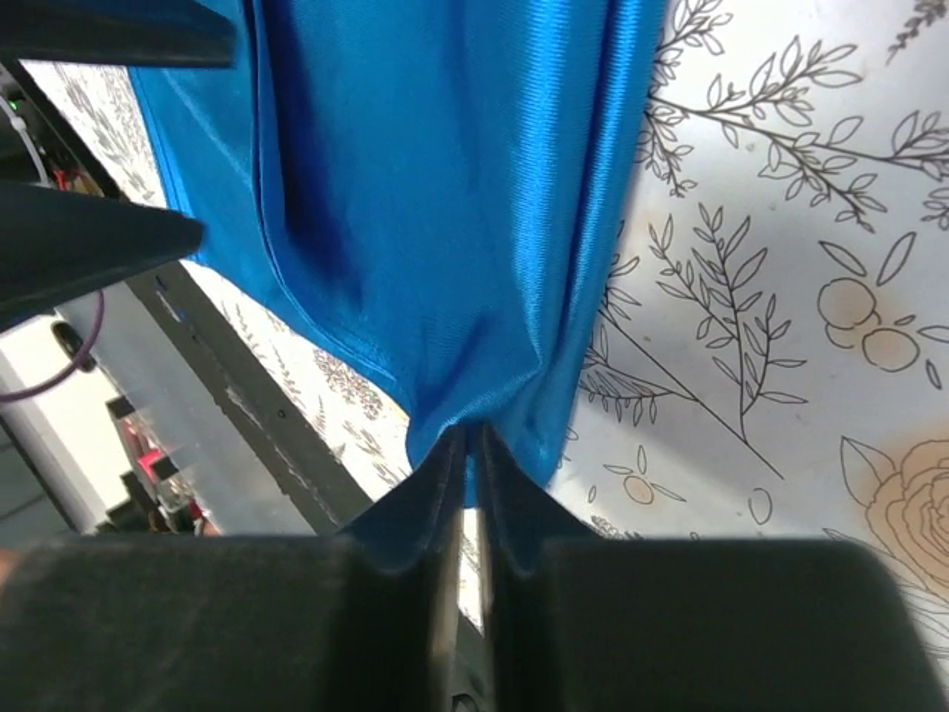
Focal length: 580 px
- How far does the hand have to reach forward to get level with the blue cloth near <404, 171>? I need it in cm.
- 5.9 cm
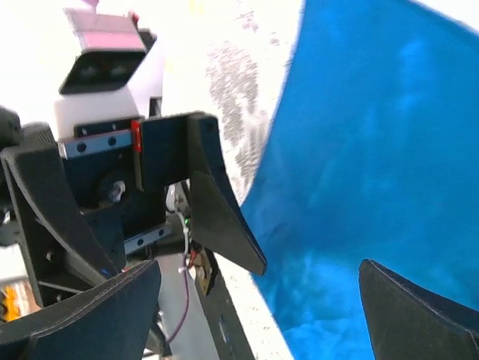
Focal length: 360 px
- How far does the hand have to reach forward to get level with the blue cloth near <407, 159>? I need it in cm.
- 5.3 cm
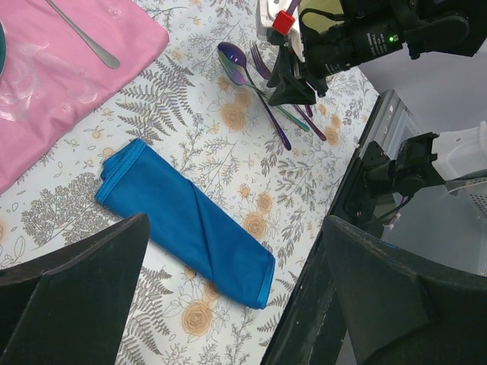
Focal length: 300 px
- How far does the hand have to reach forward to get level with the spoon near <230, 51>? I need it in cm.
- 38.6 cm
